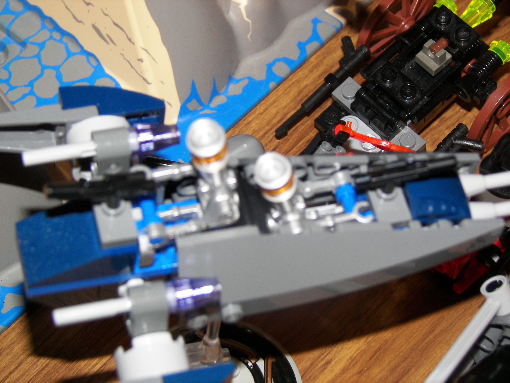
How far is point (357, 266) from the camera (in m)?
0.36
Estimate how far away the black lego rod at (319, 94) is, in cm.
47.2
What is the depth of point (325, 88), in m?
0.47
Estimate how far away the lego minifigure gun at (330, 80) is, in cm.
47.2
